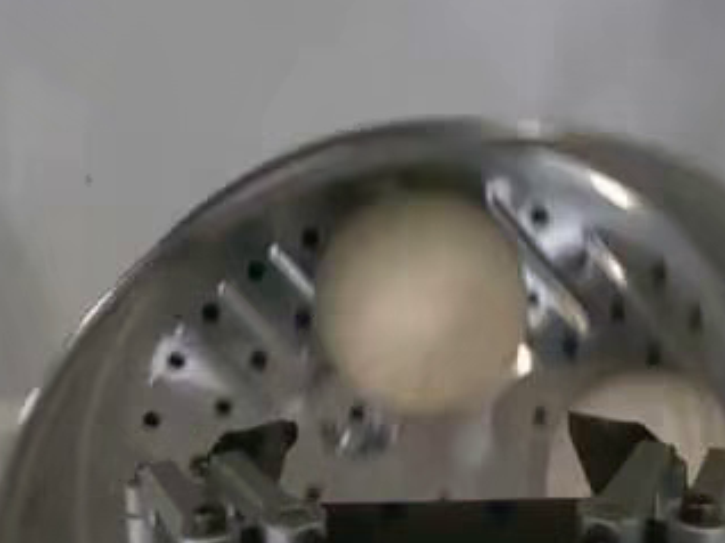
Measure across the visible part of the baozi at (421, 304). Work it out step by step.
Physical span ≈ 6.8 cm
Opposite edges: (318, 304), (525, 304)
Apparent span = 525 − 318 = 207 px
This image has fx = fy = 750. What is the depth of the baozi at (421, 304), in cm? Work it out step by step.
Depth = focal length × physical span / apparent span = 750 × 6.8 / 207 = 24.6 cm
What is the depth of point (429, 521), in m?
0.15
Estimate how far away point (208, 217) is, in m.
0.24
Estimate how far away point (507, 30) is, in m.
0.41
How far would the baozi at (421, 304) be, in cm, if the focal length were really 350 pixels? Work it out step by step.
Depth = focal length × physical span / apparent span = 350 × 6.8 / 207 = 11.5 cm
